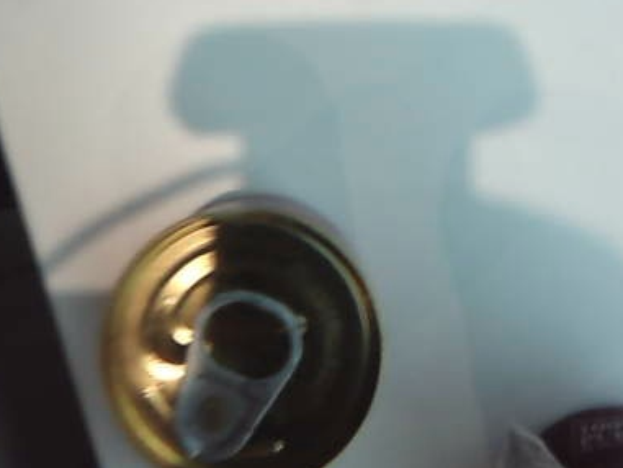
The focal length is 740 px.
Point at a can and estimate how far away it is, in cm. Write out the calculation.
Pixel: (244, 333)
Edge pixels: (119, 421), (362, 279)
Apparent size = √((362 − 119)² + (421 − 279)²) = 281 px
Actual size ≈ 5.3 cm
Depth = focal length × actual size ÷ apparent size = 740 × 5.3 ÷ 281 = 14.0 cm
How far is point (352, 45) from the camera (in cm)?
17.6
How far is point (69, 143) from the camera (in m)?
0.177
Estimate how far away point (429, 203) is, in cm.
17.6
